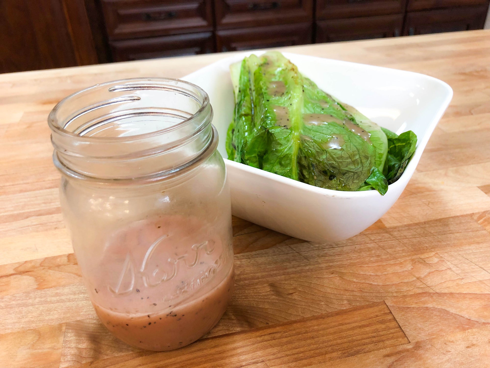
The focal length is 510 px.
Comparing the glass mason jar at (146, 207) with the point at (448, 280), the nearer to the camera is the glass mason jar at (146, 207).
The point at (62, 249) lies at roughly 32 cm from the camera.
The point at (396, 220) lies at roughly 33 cm from the camera.
